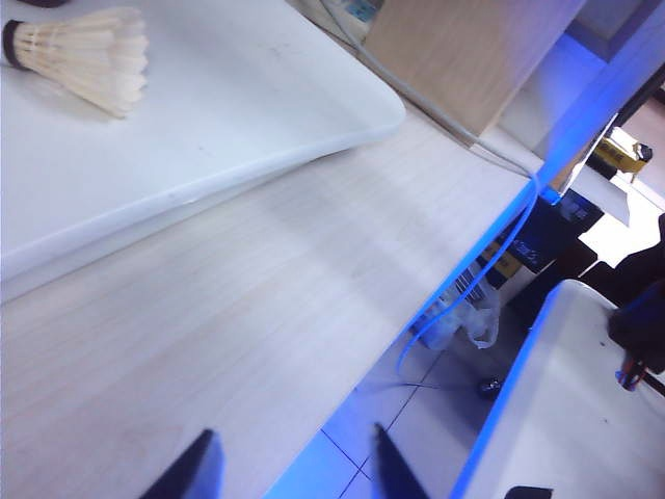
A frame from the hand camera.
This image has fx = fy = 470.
### which one closer to camera, the table at 209,125 or the spot at pixel 395,403? Answer in a sentence.
Measured from the camera, the closer of the table at 209,125 and the spot at pixel 395,403 is the table at 209,125.

### What's the depth to the spot at pixel 389,267 (centimeters)? Answer in a sentence.
In camera coordinates, the spot at pixel 389,267 has a depth of 40.4cm.

### distance camera the spot at pixel 40,441
Give it in centimeters. Answer in a sentence.
From the lens, the spot at pixel 40,441 is about 21.9cm away.

### Is the spot at pixel 371,294 more than 70cm from where the picture was taken? (yes/no)
No.

### Give me the depth of the spot at pixel 186,211. Give it in centimeters. Answer in a sentence.
The distance from the camera to the spot at pixel 186,211 is 32.5cm.

### What's the depth of the spot at pixel 459,34 in this frame (centimeters)? Answer in a sentence.
From the viewpoint of this photo, the spot at pixel 459,34 is 57.5cm away.

### What's the camera's distance to the spot at pixel 354,206 (centimeters)? Answer in a sentence.
The spot at pixel 354,206 is at a depth of 43.9cm.

